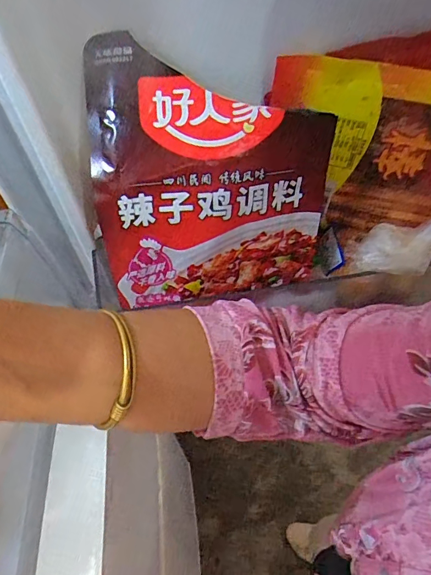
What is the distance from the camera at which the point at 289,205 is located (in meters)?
0.306

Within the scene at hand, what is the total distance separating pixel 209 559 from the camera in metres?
1.156

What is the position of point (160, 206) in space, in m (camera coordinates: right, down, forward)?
(-0.037, -0.055, 0.286)

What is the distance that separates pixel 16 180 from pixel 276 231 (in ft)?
0.661

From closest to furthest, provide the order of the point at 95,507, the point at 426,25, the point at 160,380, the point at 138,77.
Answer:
the point at 160,380 → the point at 138,77 → the point at 426,25 → the point at 95,507

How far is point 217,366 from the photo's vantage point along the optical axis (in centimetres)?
24.4

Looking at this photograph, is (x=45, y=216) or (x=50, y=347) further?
(x=45, y=216)

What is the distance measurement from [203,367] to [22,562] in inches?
6.54

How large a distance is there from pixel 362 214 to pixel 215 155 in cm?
15.3

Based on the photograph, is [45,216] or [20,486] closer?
[20,486]

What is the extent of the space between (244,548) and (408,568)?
3.511 ft

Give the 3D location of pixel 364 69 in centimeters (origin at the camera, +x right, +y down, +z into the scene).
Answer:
(10.1, -14.7, 28.5)

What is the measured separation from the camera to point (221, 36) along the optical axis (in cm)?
31.9

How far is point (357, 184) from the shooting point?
0.346 m

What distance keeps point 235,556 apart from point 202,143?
1228 mm

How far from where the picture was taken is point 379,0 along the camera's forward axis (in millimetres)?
290

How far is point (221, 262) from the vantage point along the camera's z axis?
12.65 inches

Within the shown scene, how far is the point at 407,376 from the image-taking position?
0.785 feet

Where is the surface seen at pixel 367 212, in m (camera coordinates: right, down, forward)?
(0.128, -0.063, 0.355)

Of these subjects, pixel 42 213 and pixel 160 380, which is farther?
pixel 42 213

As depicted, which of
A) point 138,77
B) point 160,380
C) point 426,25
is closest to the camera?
point 160,380

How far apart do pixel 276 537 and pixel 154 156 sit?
4.046ft

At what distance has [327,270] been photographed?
1.218ft
